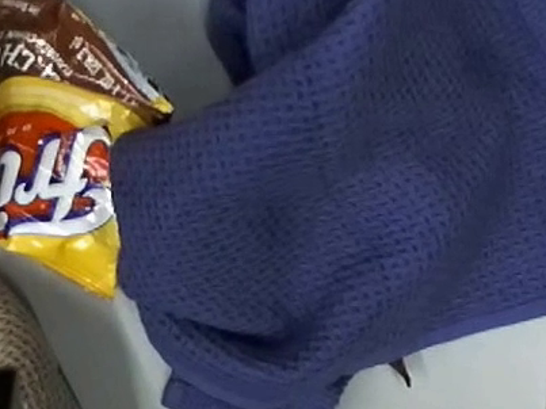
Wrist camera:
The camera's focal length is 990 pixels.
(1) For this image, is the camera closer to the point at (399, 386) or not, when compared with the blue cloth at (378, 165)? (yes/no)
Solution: no
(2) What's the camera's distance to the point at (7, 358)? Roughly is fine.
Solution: about 38 cm
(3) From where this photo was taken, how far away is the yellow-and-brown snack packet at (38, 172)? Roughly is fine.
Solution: about 39 cm
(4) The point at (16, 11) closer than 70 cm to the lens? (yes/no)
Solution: yes
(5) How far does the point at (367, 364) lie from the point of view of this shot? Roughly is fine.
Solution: about 39 cm
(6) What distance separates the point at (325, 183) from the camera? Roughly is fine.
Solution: about 34 cm
